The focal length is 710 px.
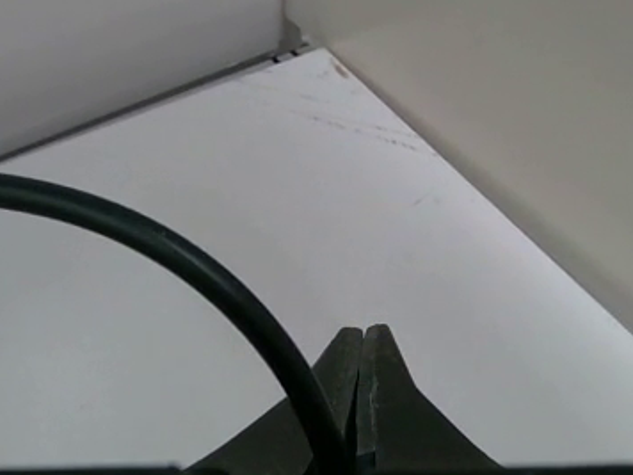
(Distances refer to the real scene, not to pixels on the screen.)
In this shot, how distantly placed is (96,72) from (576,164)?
0.589 metres

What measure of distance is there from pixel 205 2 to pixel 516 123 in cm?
45.6

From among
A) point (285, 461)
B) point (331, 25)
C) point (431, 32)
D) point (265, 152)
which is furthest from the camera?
point (331, 25)

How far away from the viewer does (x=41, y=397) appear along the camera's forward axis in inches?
23.59

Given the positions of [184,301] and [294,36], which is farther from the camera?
[294,36]

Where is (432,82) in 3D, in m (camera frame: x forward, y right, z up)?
(0.753, 0.126, 0.167)

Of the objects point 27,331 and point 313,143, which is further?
point 313,143

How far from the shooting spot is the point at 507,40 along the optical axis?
24.62 inches

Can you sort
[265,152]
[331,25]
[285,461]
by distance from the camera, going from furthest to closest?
1. [331,25]
2. [265,152]
3. [285,461]

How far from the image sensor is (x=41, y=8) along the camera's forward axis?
31.70 inches

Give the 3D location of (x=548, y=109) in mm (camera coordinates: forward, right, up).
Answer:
(617, 209, 116)

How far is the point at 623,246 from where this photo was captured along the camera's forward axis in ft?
1.995

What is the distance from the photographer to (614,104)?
1.798ft

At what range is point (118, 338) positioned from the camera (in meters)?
0.635

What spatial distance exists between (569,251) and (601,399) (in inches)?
6.24

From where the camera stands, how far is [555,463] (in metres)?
0.536

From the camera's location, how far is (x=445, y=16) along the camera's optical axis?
68.8cm

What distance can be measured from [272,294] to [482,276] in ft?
0.656

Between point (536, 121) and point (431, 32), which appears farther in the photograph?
point (431, 32)

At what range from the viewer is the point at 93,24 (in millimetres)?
850

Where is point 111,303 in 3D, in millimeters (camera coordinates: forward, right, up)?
(661, -186, -60)

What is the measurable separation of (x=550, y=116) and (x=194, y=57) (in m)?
0.521

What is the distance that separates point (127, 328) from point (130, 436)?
0.350 feet
